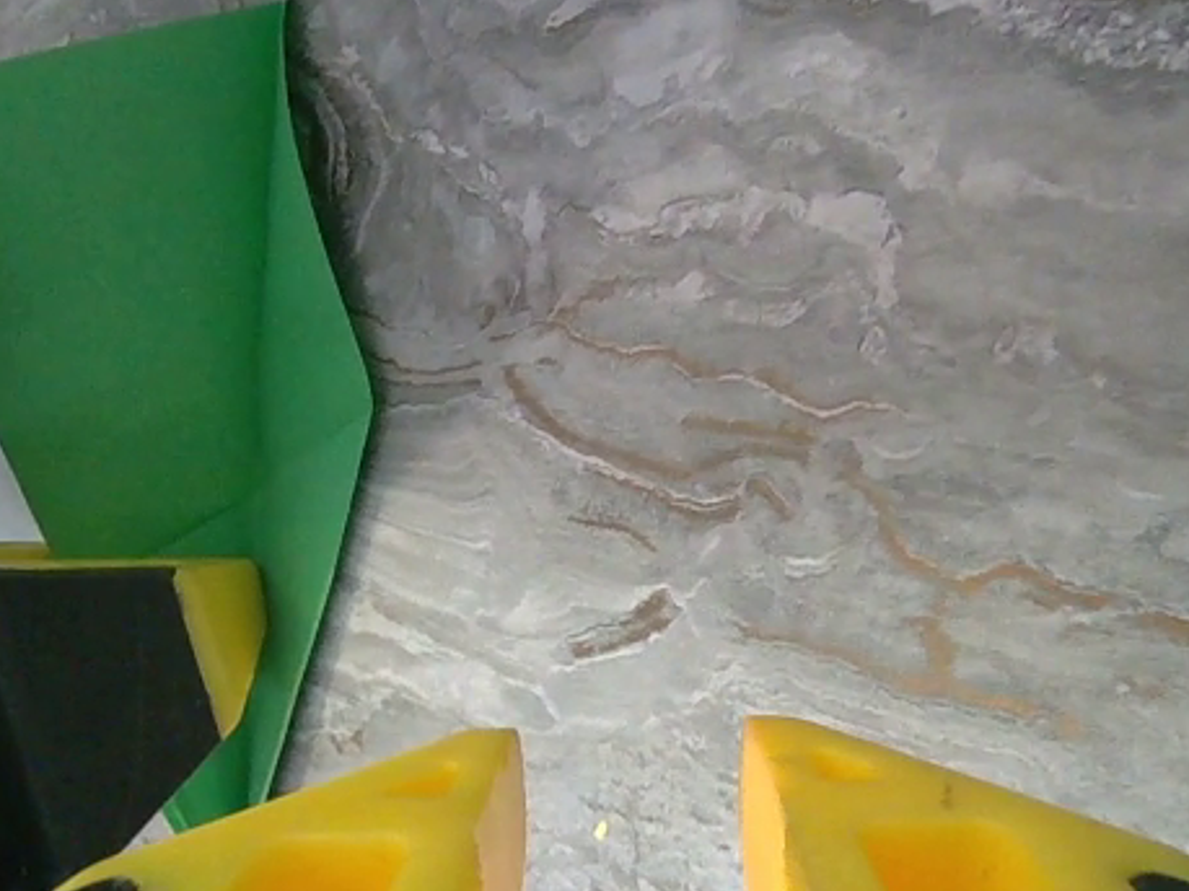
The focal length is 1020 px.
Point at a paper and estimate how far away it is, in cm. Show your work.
Position in the image: (97, 200)
Opposite edges: (15, 463), (365, 380)
Size in pixels = √((365 - 15)² + (463 - 380)²) = 360 px
Actual size ≈ 7.2 cm
Depth = focal length · actual size / size in pixels = 1020 · 7.2 / 360 = 20.4 cm
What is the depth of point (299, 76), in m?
0.22
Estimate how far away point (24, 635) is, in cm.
16.9
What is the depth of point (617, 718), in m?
0.17
